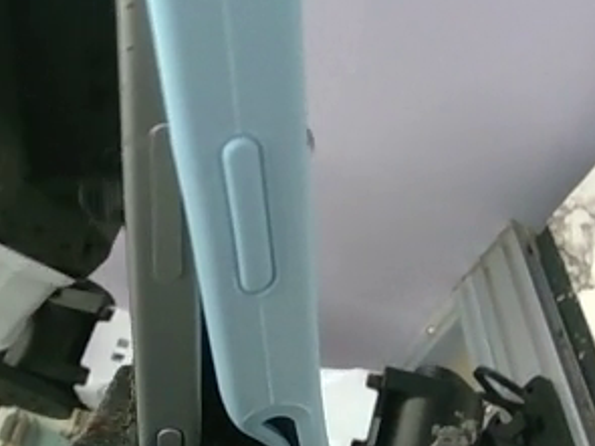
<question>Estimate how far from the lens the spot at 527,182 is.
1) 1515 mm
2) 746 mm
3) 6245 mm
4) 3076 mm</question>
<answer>2)</answer>
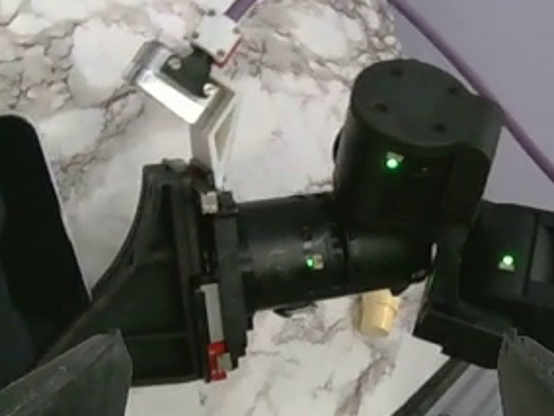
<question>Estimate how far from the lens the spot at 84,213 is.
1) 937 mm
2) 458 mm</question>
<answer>2)</answer>
